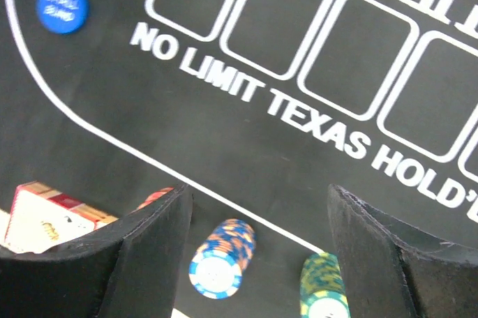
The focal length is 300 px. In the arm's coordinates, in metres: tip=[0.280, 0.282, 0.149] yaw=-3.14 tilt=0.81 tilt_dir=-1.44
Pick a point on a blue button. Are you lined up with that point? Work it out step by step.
Blue button: at (61, 4)
Where the gripper would land, going straight down: (279, 181)
Offset right in the picture ≈ -0.206 m
Offset up in the picture ≈ 0.168 m
Picture right, in the arm's axes = (cos(yaw), sin(yaw)) = (cos(-3.14), sin(-3.14)) = (-1.000, -0.002)
Picture up, in the arm's axes = (-sin(yaw), cos(yaw)) = (0.002, -1.000)
Move = offset right * picture right + offset up * picture up = -0.206 * (-1.000, -0.002) + 0.168 * (0.002, -1.000) = (0.206, -0.168) m
Target = tip + move = (0.280, 0.282) + (0.206, -0.168) = (0.486, 0.114) m
Length of the move = sqrt(0.206^2 + (-0.168)^2) = 0.266 m
Lined up (within 0.02 m)? 0.266 >= 0.02, so no
